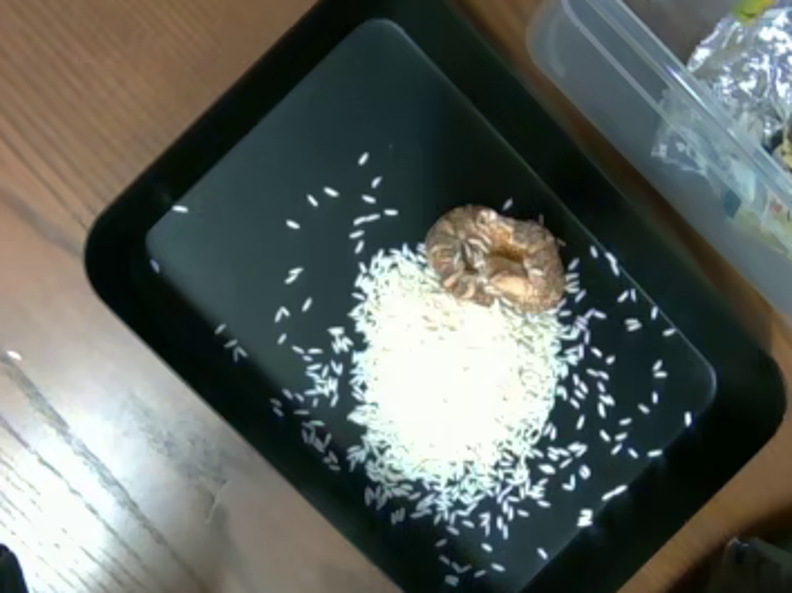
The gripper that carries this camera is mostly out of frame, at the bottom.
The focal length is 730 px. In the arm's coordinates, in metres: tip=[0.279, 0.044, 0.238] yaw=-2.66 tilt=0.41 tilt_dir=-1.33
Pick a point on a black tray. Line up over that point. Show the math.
Black tray: at (381, 83)
Spot straight below the gripper: (311, 365)
Offset right in the picture ≈ 0.031 m
Offset up in the picture ≈ 0.130 m
Picture right, in the arm's axes = (cos(yaw), sin(yaw)) = (cos(-2.66), sin(-2.66)) = (-0.886, -0.463)
Picture up, in the arm's axes = (-sin(yaw), cos(yaw)) = (0.463, -0.886)
Move = offset right × picture right + offset up × picture up = 0.031 × (-0.886, -0.463) + 0.130 × (0.463, -0.886) = (0.033, -0.130) m
Target = tip + move = (0.279, 0.044) + (0.033, -0.130) = (0.312, -0.086) m
Distance to move = √(0.033² + (-0.130)²) = 0.134 m
Lined up before moving (within 0.02 m)? 0.134 ≥ 0.02, so no
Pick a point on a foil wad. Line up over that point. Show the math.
Foil wad: at (750, 63)
Spot straight below the gripper: (311, 365)
Offset right in the picture ≈ 0.191 m
Offset up in the picture ≈ 0.137 m
Picture right, in the arm's axes = (cos(yaw), sin(yaw)) = (cos(-2.66), sin(-2.66)) = (-0.886, -0.463)
Picture up, in the arm's axes = (-sin(yaw), cos(yaw)) = (0.463, -0.886)
Move = offset right × picture right + offset up × picture up = 0.191 × (-0.886, -0.463) + 0.137 × (0.463, -0.886) = (-0.106, -0.210) m
Target = tip + move = (0.279, 0.044) + (-0.106, -0.210) = (0.173, -0.166) m
Distance to move = √((-0.106)² + (-0.210)²) = 0.235 m
Lined up before moving (within 0.02 m)? 0.235 ≥ 0.02, so no
